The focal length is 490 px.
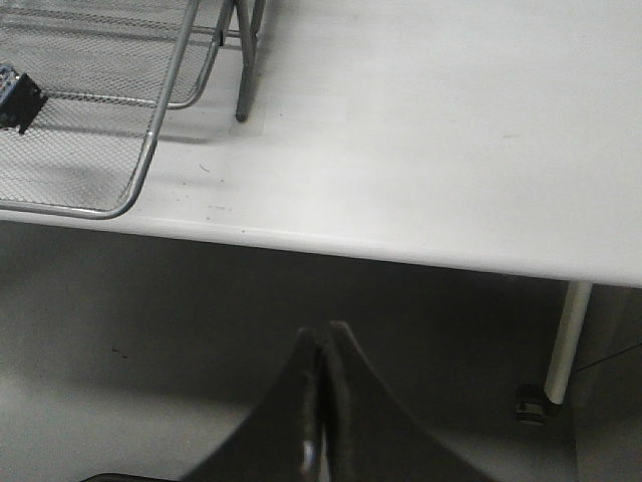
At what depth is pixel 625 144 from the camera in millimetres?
440

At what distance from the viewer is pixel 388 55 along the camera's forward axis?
489 millimetres

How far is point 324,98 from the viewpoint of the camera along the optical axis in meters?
0.466

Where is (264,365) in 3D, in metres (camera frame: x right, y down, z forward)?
(-0.116, 0.294, 1.076)

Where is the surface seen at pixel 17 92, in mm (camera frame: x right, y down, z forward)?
(-191, -87, 317)

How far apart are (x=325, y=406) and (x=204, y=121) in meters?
0.404

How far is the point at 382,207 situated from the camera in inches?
16.34

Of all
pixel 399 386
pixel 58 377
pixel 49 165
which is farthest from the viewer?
pixel 58 377

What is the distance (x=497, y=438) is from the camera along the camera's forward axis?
967 millimetres

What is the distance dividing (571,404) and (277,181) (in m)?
0.833

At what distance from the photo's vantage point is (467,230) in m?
0.405

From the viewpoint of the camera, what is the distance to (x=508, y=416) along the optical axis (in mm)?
982

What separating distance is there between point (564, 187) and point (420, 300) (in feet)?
2.255

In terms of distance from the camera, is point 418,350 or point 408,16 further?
point 418,350

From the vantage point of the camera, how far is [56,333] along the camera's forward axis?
1.129 m

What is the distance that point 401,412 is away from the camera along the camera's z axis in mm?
76

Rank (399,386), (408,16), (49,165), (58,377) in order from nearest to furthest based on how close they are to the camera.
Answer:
(49,165)
(408,16)
(399,386)
(58,377)

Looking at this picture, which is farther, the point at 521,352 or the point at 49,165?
the point at 521,352

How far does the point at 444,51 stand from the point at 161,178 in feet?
0.979

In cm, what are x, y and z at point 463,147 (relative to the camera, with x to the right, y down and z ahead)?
(13.0, -7.3, 44.0)

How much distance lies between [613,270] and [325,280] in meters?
0.732

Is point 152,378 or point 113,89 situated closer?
point 113,89

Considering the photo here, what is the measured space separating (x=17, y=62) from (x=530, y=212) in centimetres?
49.6
